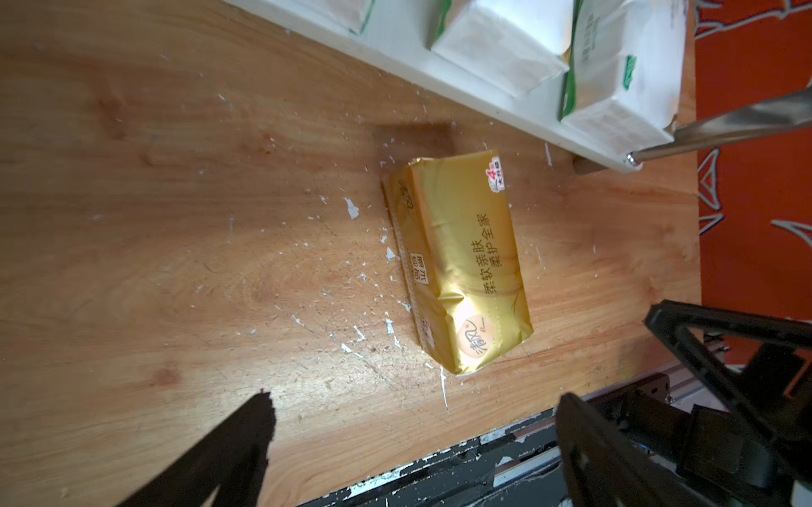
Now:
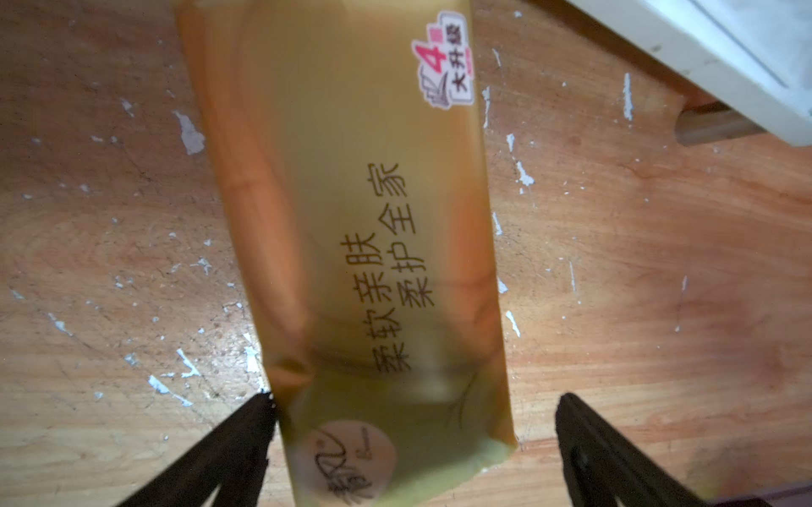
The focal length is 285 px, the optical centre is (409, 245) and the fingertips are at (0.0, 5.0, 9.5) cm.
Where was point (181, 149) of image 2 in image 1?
[348, 217]
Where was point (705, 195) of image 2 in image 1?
[594, 199]
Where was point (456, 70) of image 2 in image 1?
[499, 177]
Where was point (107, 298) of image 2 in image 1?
[319, 302]
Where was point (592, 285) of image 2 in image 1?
[549, 257]
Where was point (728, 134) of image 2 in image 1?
[598, 169]
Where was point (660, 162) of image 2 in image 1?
[570, 185]
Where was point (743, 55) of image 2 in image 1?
[590, 143]
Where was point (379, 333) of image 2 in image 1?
[485, 278]
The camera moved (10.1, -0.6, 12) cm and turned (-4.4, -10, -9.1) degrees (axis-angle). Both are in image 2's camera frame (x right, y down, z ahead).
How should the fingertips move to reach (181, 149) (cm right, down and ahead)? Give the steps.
Match in image 1: (348, 217)
Lens distortion: small
With the camera's turn undone = (348, 217) rotated by (4.4, 10, 9.1) degrees = (405, 190)
Parallax in x = 405 - 181 = 224 px
Pixels from centre = 405 - 409 = -4 px
Depth = (focal length * move right - pixels from centre * move ahead) / parallax = (285 * 10.1 - (-4) * 12) / 224 = (2878.5 - (-48)) / 224 = 2926.5 / 224 = 13.1 cm
Right of the camera ≈ -10.5 cm
Down from the camera ≈ -4.1 cm
From the fingertips = (right, down, depth) - fingertips = (-10.5, -4.1, 13.1) - (0.0, 5.0, 9.5) = (-10.5, -9.1, 3.6) cm
If I closed now, would that point be between the fingertips? no
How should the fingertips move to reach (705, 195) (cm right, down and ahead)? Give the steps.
Match in image 1: (594, 199)
Lens distortion: small, but non-square pixels can throw off triangulation
Estimated depth ≈ 21.4 cm
Right of the camera ≈ 22.3 cm
Down from the camera ≈ -3.5 cm
From the fingertips = (right, down, depth) - fingertips = (22.3, -3.5, 21.4) - (0.0, 5.0, 9.5) = (22.3, -8.5, 11.9) cm
If I closed now, would that point be between the fingertips? no
